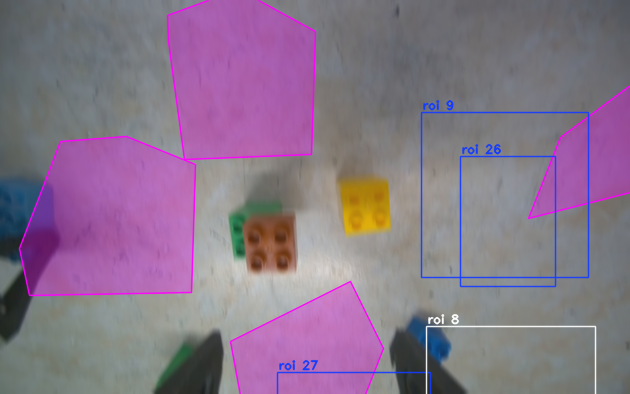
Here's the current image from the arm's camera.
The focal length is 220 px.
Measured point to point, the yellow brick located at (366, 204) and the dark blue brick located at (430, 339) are 13.9cm apart.
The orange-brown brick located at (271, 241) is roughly 3.1cm across.
